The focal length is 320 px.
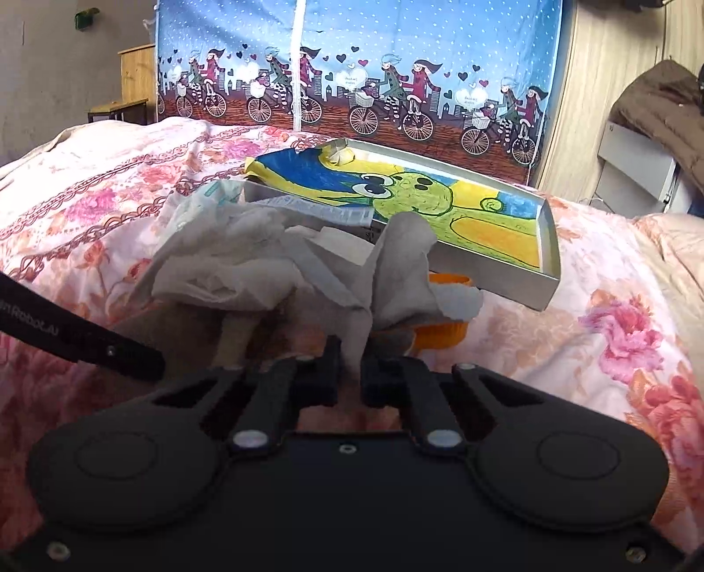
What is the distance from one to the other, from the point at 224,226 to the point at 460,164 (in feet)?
3.284

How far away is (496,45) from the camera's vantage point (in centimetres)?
73.8

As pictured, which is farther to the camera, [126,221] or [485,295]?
[126,221]

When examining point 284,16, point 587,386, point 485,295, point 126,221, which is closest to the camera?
point 587,386

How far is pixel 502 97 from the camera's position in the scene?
0.829 metres

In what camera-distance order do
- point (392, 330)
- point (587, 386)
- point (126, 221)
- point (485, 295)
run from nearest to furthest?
point (392, 330)
point (587, 386)
point (485, 295)
point (126, 221)

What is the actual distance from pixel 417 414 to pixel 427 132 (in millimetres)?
1037

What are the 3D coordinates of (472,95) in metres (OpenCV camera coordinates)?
(0.381, -0.549, 0.851)

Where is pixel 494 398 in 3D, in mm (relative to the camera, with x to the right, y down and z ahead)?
(35, 30, 70)

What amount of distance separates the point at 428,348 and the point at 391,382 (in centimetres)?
13.5

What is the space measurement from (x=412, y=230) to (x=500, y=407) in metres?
0.102

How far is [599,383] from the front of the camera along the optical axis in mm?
198

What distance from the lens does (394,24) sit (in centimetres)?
77.3

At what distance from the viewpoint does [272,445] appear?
0.055m

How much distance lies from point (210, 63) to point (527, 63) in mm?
1103

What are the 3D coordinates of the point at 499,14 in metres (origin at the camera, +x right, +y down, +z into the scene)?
(0.457, -0.785, 0.673)

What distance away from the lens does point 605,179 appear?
0.779 m

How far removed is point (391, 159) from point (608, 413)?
481 millimetres

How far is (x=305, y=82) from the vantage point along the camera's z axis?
93.4cm

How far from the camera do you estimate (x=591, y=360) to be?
0.215 metres

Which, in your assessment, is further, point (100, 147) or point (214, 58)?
point (214, 58)

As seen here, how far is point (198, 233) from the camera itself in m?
0.166

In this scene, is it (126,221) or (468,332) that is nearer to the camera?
(468,332)
